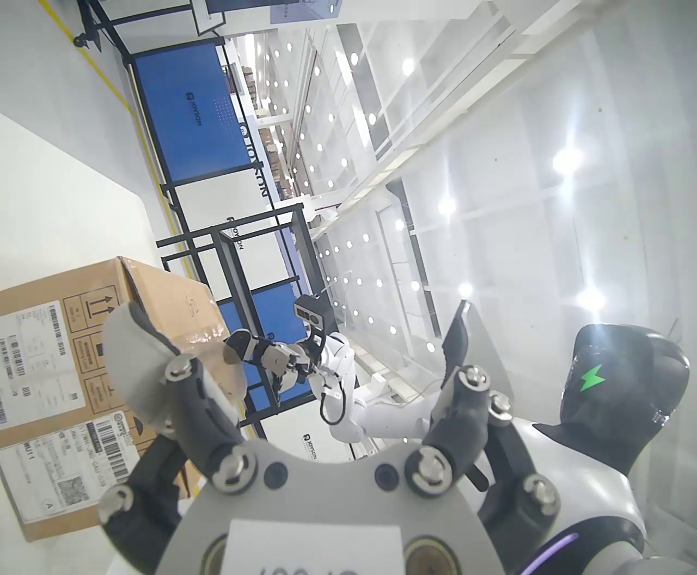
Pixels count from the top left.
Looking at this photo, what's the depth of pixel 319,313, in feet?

1.4 feet

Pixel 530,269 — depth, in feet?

13.2 feet

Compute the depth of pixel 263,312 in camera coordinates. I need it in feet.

10.2 feet

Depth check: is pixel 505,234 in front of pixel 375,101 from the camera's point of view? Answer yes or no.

Yes

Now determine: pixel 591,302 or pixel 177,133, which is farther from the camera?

Pixel 591,302

